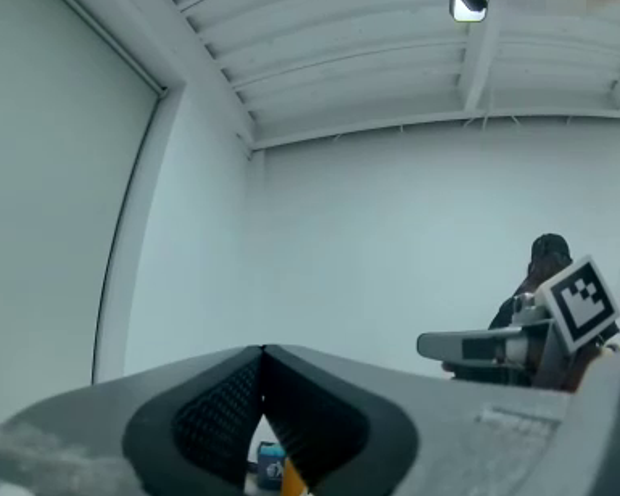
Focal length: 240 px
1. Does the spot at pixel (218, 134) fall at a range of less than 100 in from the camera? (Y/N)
Y
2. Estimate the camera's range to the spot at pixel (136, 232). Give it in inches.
36.0
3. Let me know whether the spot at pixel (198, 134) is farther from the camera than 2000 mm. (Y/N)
N
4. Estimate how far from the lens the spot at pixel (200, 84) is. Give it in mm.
1249
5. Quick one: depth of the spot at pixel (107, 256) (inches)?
34.5
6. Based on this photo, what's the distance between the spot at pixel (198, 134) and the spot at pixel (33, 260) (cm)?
113.0
